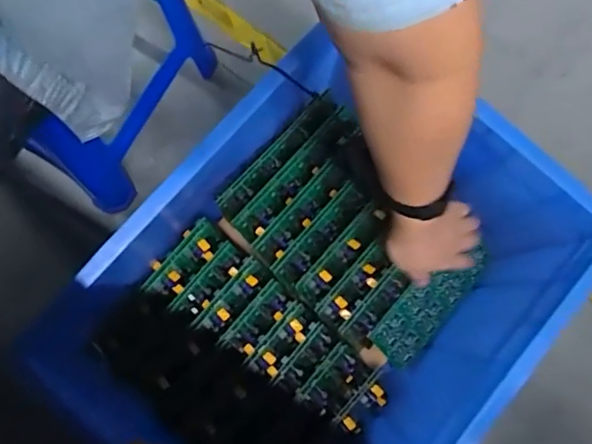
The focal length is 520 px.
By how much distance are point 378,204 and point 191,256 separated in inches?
10.12

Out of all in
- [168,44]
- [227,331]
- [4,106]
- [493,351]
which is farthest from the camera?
[168,44]

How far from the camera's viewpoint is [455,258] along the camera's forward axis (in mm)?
625

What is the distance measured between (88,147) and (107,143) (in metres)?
0.035

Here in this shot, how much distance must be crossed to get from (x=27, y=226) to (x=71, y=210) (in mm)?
75

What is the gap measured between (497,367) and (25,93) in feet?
1.700

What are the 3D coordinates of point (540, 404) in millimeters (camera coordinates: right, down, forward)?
(402, 300, 857)

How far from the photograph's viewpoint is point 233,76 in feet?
3.114

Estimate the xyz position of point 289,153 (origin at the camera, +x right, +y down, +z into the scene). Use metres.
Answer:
(-0.009, -0.092, 0.698)

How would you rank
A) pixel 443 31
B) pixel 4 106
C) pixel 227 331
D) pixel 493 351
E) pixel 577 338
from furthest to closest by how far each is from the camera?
pixel 577 338 → pixel 227 331 → pixel 493 351 → pixel 4 106 → pixel 443 31

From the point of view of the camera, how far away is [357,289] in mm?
693

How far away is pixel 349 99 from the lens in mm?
698

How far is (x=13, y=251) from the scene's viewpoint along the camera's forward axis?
0.820 meters

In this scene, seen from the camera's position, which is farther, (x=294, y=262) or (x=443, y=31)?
(x=294, y=262)

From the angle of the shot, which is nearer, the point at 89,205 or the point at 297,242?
the point at 297,242

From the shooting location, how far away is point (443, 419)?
587mm

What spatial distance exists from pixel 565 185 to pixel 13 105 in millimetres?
531

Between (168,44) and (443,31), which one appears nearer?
(443,31)

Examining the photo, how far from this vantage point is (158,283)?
66.4cm

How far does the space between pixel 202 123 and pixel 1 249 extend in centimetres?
38.8

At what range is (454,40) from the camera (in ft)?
1.031

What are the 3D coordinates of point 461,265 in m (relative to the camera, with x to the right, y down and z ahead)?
(0.206, 0.054, 0.648)

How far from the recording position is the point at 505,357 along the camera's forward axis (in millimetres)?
560
